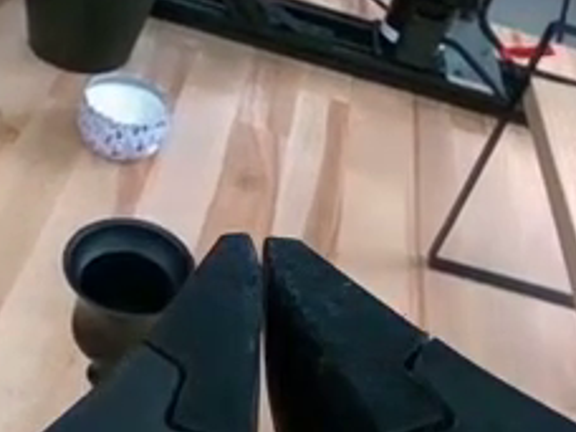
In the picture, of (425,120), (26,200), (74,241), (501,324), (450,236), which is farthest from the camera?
(425,120)

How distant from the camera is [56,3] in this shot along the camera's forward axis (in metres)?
0.554

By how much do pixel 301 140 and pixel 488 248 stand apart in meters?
0.151

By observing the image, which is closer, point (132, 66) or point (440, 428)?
point (440, 428)

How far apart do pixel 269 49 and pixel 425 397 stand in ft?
2.132

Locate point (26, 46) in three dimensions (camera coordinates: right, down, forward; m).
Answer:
(-0.199, -0.129, 0.604)

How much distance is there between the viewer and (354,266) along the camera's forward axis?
534mm

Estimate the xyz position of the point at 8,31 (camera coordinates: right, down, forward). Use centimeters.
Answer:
(-21.6, -14.2, 61.1)

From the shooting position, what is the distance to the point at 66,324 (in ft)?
1.423

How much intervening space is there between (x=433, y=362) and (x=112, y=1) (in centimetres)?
52.3

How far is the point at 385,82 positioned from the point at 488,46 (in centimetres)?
10.8

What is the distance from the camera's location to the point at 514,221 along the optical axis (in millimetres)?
618

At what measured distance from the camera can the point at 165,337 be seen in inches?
3.03

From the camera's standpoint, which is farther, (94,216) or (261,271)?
(94,216)

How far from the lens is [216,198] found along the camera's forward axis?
54.2 cm

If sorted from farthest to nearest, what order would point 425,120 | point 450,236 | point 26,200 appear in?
point 425,120 > point 450,236 > point 26,200

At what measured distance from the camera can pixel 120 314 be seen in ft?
0.628

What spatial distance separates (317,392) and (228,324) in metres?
0.011

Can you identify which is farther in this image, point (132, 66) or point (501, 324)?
point (132, 66)

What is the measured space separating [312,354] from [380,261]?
0.464 metres

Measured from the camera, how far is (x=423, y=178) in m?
0.626

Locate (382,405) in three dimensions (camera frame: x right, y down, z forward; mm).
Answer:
(7, 15, 67)

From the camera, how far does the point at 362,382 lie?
71 mm
